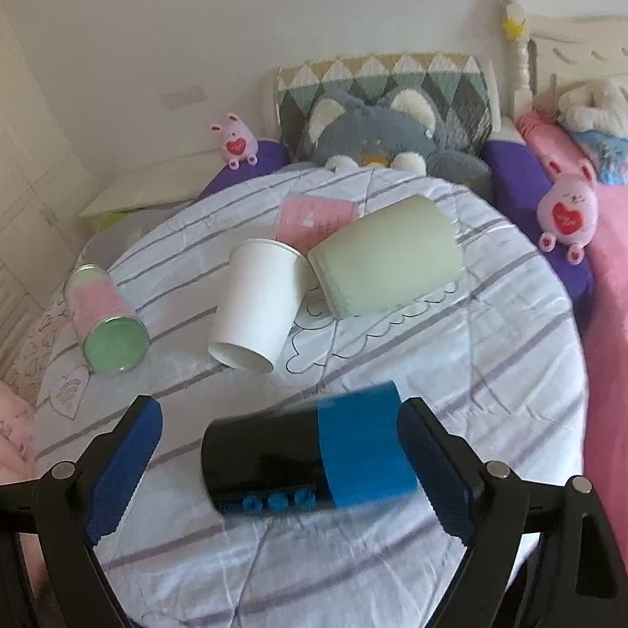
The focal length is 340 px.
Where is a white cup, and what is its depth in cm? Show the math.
Location: (270, 276)
Endpoints: (247, 370), (280, 242)
Size in the image = √((280 − 247)² + (370 − 242)²) = 132 px
Real size ≈ 10.2 cm
Depth = focal length × real size ÷ size in the image = 340 × 10.2 ÷ 132 = 26.3 cm
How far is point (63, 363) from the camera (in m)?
0.336
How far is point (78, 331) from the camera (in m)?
0.277
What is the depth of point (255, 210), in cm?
43.1
